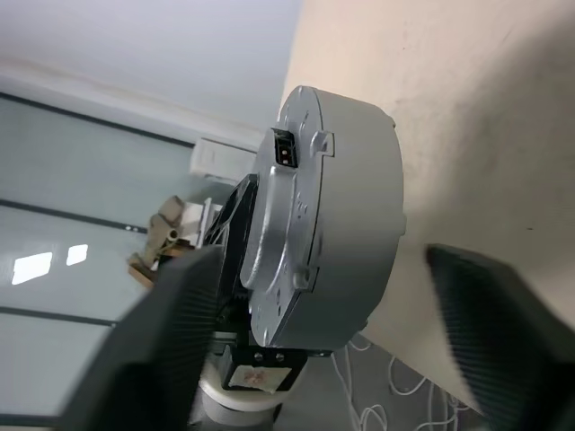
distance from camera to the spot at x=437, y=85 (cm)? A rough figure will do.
22 cm
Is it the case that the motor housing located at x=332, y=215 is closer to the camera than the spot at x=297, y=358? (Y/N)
Y
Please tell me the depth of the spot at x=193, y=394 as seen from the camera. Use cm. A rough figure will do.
8 cm
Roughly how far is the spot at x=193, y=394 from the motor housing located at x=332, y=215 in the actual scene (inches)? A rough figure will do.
2 in
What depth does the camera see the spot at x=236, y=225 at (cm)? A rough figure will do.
15 cm
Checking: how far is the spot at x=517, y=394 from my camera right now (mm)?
66 mm
